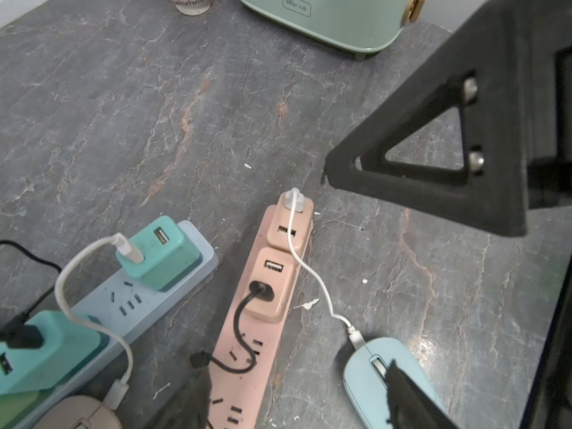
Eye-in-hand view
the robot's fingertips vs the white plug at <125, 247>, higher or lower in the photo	lower
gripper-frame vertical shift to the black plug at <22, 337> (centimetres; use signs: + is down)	2
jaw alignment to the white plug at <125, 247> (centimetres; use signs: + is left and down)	[10, -1]
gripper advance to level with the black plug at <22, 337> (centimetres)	4
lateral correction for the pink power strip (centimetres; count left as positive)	4
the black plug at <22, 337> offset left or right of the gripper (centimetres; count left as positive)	15
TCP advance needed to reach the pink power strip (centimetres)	5
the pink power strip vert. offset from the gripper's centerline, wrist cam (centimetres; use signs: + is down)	9
